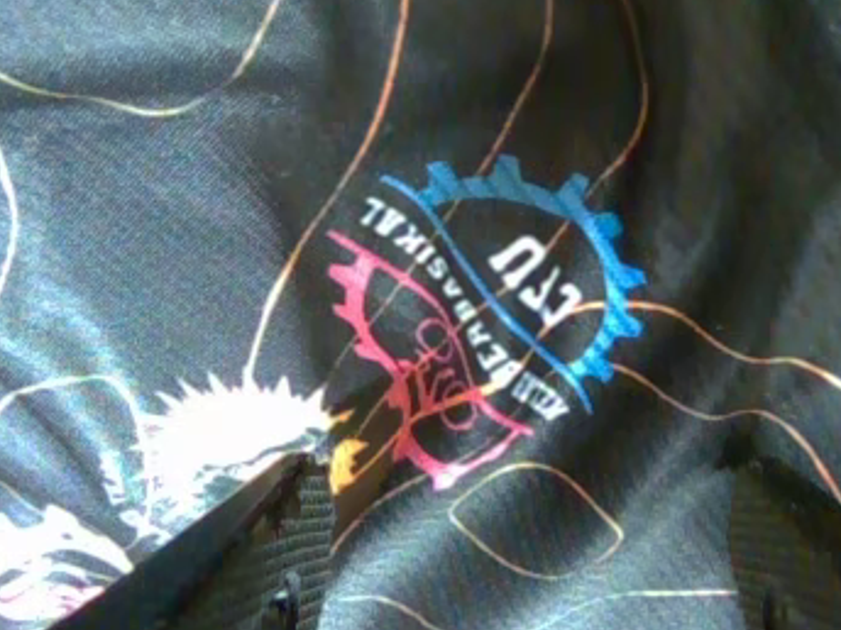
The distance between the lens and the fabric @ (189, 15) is 83 millimetres.
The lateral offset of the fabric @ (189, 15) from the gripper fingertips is 36 millimetres to the left.
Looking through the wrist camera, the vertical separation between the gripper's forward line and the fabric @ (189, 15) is 55 millimetres up.
